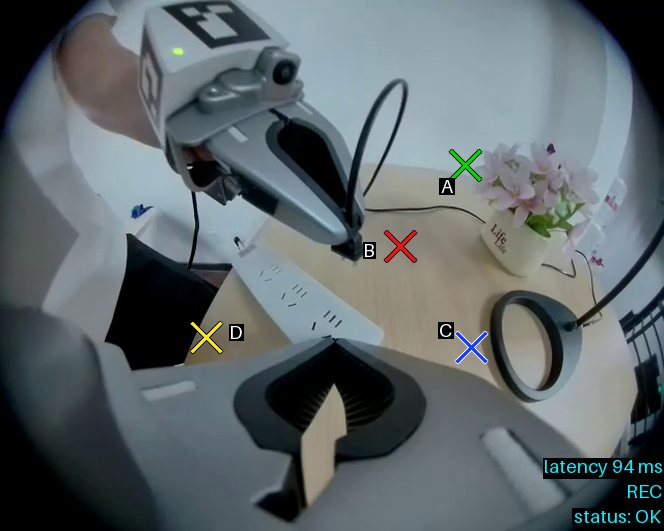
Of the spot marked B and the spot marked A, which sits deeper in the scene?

The spot marked A

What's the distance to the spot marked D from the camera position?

147 mm

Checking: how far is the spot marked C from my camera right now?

120 mm

